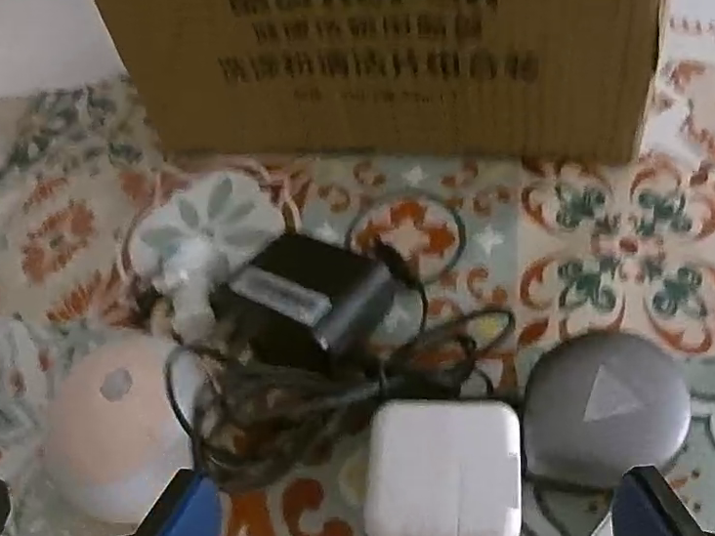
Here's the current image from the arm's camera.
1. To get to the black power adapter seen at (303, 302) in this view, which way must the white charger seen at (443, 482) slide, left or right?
Left
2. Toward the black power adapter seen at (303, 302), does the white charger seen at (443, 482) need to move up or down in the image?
Up
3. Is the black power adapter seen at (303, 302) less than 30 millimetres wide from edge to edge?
No
